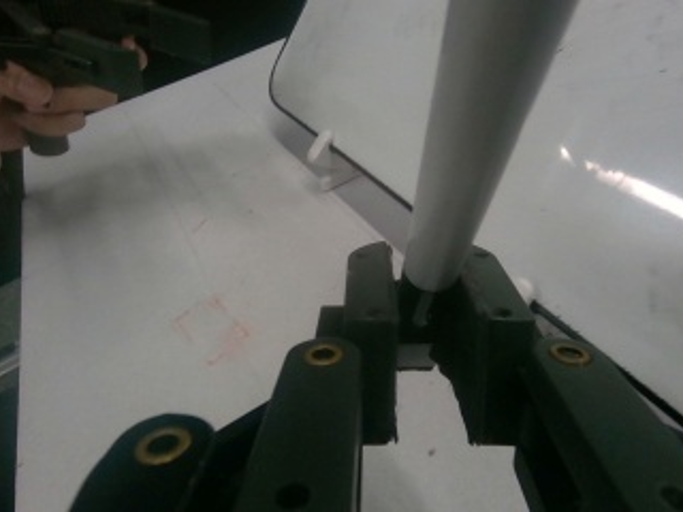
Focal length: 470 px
I need to know which of the marker at pixel [481, 129] and the spot at [201, 120] is farther from the camera. Answer in a sentence. Answer: I think the spot at [201, 120].
I need to know: is the spot at [427, 263] over 100 mm from the camera? Write 1 for yes and 0 for no. Answer: 0
the depth at the spot at [265, 176] (millimetres)? Tell me briefly. Answer: Around 347 mm.
I'd like to know which is nearer the camera: the spot at [225, 214] or the spot at [500, 442]. Answer in a sentence. Answer: The closer one is the spot at [500, 442].
